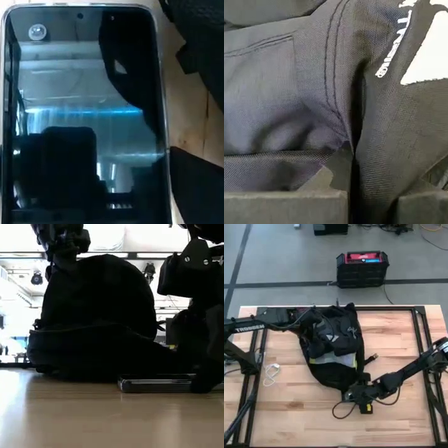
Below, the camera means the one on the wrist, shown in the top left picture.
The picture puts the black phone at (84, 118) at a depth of 10.8 cm.
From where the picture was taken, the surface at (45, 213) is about 9.6 cm away.
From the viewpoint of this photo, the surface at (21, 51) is 10.6 cm away.
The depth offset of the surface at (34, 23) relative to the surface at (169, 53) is -2.4 cm.
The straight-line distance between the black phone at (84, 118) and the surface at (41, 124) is 1.9 cm.
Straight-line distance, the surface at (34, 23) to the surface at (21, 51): 1.4 cm.
